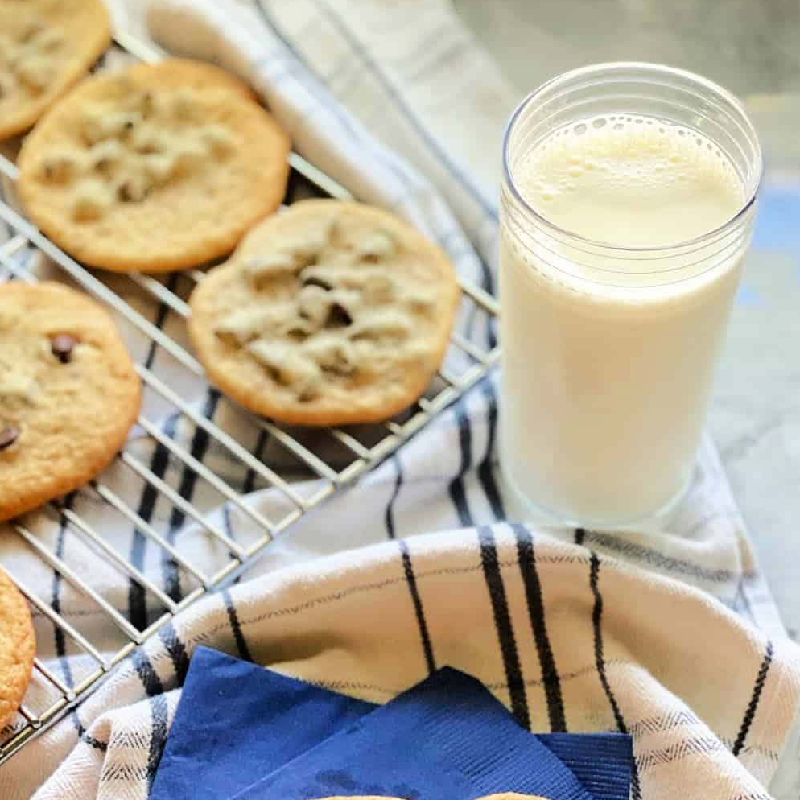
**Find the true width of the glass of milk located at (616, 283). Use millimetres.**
About 62 mm.

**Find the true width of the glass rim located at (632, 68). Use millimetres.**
About 68 mm.

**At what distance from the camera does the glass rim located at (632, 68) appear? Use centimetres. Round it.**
60 cm from the camera.

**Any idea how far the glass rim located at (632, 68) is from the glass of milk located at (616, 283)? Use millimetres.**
About 65 mm.

